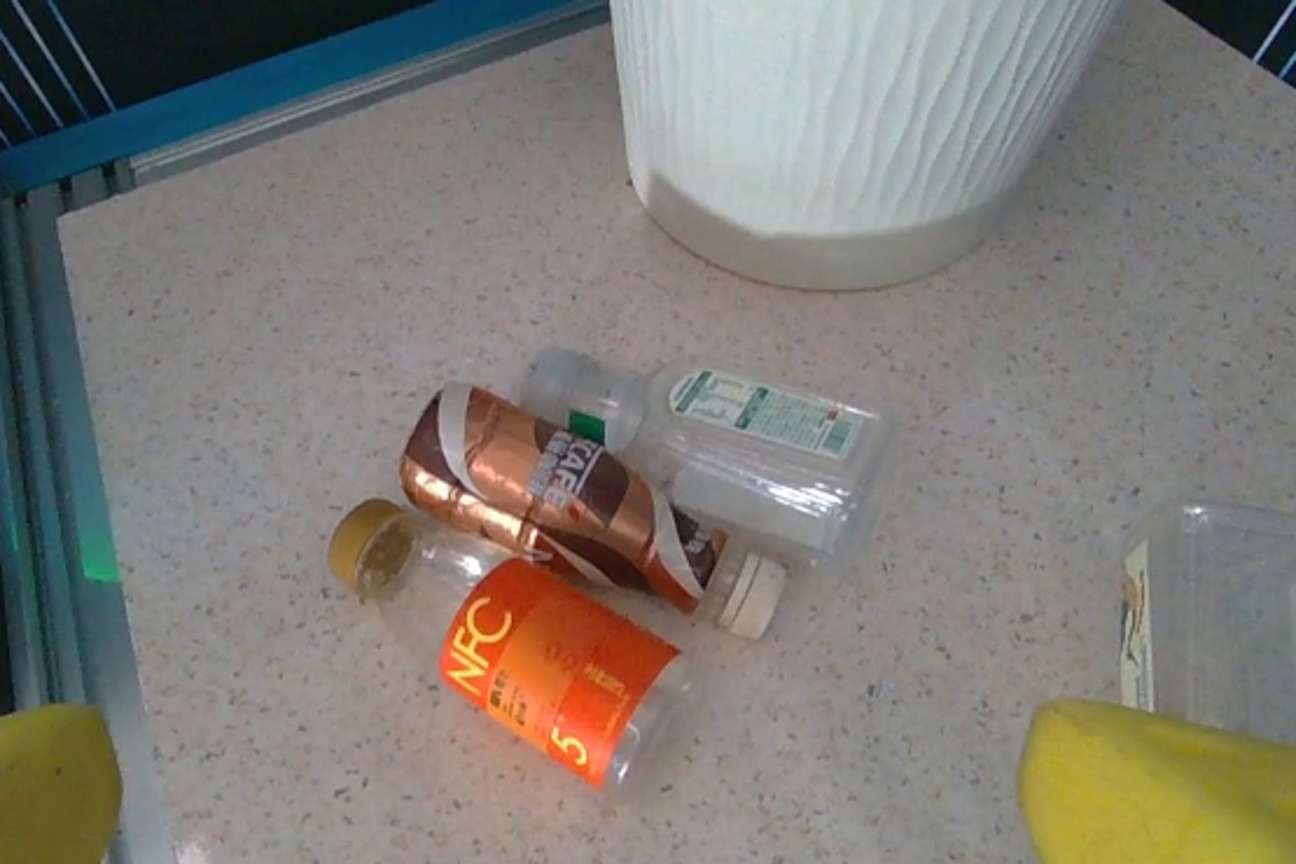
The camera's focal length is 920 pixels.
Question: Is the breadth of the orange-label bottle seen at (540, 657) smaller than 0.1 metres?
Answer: Yep.

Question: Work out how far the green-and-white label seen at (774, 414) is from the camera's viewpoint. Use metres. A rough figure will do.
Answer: Roughly 0.37 metres.

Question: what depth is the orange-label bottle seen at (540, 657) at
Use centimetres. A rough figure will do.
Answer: Roughly 33 centimetres.

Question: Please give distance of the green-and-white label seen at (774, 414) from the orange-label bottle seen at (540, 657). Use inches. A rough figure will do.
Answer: Roughly 5 inches.

